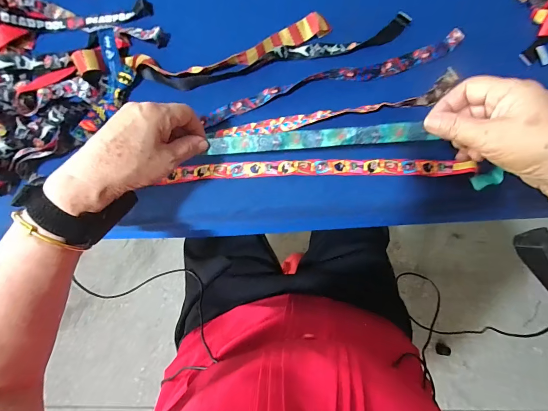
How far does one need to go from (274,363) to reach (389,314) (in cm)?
38.9

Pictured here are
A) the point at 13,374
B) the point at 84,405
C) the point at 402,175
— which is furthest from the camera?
the point at 84,405

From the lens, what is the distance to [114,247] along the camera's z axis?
3.517 ft

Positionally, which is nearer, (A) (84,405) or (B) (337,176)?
(B) (337,176)

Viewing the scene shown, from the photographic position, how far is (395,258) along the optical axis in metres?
1.04

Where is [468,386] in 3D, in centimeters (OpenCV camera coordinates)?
(62.1, 57.8, 95.9)

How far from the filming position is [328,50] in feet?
1.32

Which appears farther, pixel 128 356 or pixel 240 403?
pixel 128 356

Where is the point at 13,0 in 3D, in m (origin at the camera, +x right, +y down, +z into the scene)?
(-0.358, -0.282, 0.410)

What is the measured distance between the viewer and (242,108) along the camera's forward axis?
39.7cm

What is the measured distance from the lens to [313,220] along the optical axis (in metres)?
0.45

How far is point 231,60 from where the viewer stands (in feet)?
1.29

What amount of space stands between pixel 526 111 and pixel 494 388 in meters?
1.07

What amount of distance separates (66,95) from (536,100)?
52.5cm

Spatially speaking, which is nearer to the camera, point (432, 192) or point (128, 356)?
point (432, 192)

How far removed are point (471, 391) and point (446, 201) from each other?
2.943ft

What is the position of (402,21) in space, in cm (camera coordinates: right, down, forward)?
(17.1, -24.6, 39.7)

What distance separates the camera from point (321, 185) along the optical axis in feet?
1.29

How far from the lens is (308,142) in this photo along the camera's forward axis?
33.3 cm

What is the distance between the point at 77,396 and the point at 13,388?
989mm

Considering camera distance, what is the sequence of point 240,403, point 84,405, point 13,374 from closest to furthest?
point 240,403 < point 13,374 < point 84,405

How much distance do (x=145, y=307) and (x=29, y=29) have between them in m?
0.91

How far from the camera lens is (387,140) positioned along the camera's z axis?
1.046 feet
